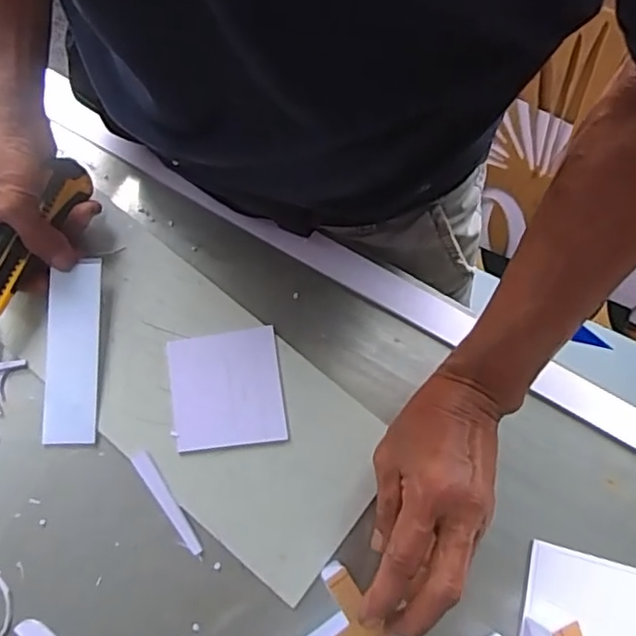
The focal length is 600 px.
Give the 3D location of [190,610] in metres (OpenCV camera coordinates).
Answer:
(-0.089, 0.198, 0.419)

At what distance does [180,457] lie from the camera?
1.425 feet

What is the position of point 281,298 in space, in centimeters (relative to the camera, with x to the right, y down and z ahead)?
(-3.0, -1.7, 47.9)

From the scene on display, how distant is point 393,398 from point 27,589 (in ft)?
0.951

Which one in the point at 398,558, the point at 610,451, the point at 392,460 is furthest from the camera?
the point at 610,451

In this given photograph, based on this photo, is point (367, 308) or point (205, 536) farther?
point (367, 308)

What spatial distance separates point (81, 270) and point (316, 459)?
22.5 cm

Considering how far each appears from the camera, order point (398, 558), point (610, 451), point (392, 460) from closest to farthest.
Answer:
point (398, 558) → point (392, 460) → point (610, 451)

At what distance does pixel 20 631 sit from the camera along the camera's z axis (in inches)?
15.84

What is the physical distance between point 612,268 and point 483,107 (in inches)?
4.77

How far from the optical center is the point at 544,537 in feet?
1.479

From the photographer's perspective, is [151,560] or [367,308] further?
[367,308]

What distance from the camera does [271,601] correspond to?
1.381 ft

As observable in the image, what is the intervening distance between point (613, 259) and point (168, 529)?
33.9 centimetres

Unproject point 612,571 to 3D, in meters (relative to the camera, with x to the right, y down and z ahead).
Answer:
(0.198, 0.170, 0.434)

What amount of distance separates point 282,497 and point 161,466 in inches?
3.54

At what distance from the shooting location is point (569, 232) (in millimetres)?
359

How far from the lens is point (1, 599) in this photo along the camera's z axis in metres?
0.407

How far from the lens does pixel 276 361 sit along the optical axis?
0.456 m

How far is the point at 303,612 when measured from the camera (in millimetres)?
419

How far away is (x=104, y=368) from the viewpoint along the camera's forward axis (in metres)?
0.445

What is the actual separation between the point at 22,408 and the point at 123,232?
0.155 metres

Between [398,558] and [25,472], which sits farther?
[25,472]
